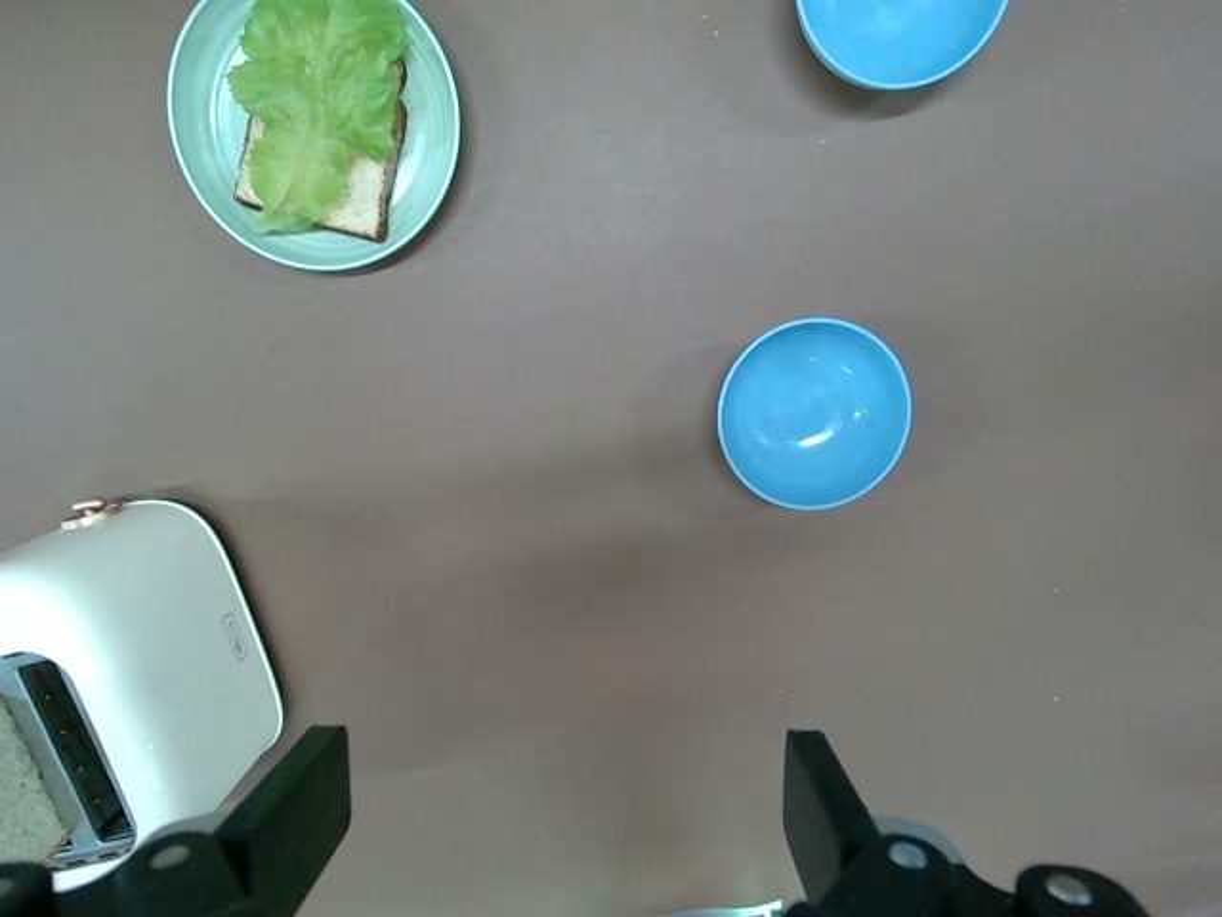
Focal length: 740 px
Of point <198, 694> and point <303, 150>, point <198, 694> is higher.
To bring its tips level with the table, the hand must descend 413 millimeters.
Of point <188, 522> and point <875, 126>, point <875, 126> is lower.
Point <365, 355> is 0 millimeters above the table.
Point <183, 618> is 88 millimeters above the table.
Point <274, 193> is 31 millimeters above the table.
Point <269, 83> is 33 millimeters above the table.
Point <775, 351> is 16 millimeters above the table.
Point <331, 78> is 28 millimeters above the table.
